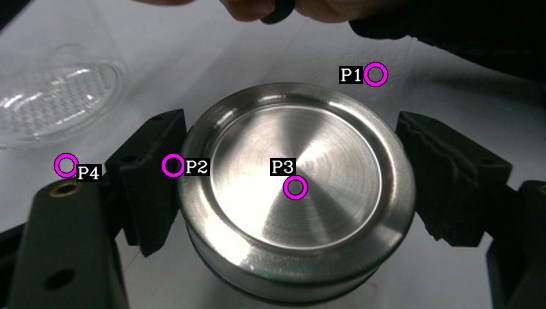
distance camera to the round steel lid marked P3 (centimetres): 7.9
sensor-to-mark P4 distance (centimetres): 15.6
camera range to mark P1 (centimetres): 21.9
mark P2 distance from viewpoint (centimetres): 8.7
